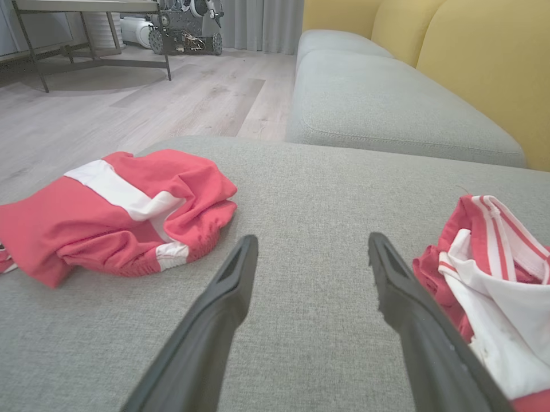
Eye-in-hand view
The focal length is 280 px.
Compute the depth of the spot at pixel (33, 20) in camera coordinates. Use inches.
76.0
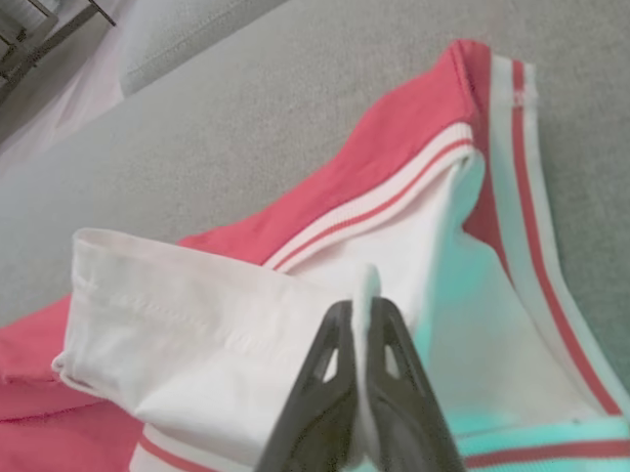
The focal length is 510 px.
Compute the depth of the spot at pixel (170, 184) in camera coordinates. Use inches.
11.7
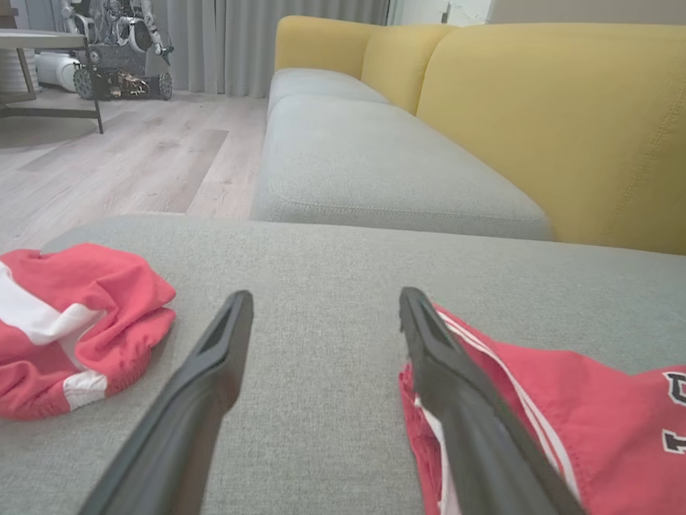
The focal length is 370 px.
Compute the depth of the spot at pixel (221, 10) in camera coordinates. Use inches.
125.4
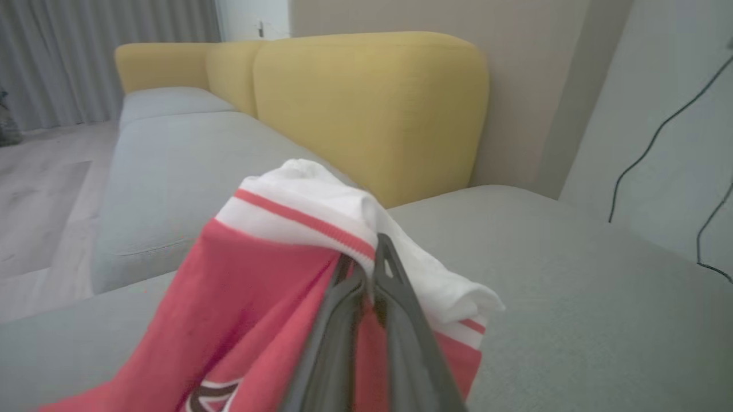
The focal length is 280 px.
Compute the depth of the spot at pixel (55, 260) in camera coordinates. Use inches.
35.7
